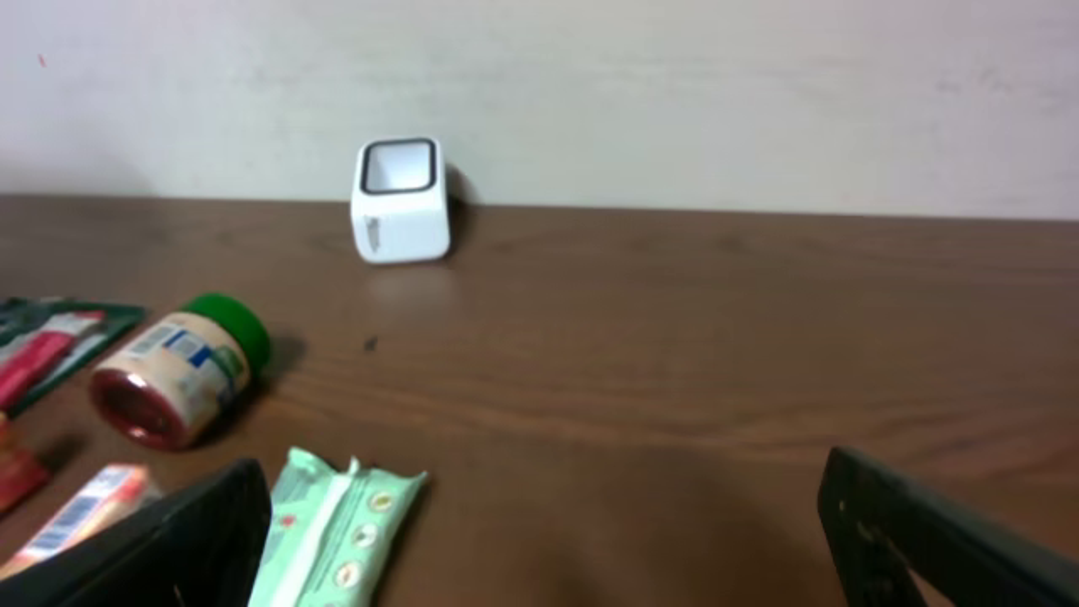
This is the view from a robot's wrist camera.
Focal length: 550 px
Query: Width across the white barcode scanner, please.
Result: 8.6 cm
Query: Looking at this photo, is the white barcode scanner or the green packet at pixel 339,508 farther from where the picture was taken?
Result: the white barcode scanner
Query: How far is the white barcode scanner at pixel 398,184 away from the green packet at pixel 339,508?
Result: 33.5 cm
